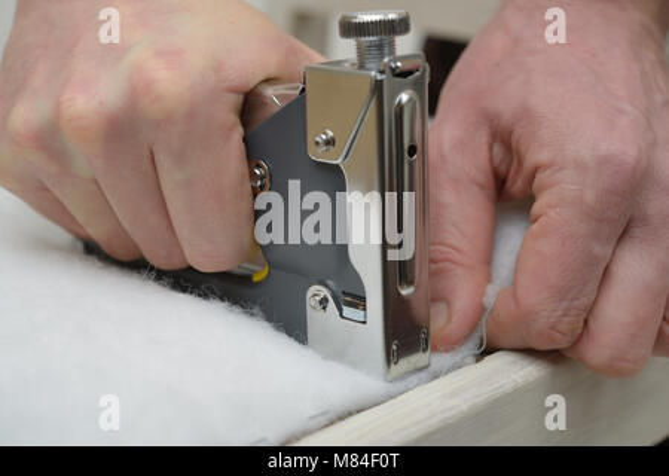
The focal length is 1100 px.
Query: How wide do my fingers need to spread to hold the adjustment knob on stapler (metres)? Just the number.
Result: 0.023
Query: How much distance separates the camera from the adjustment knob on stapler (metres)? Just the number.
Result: 0.368
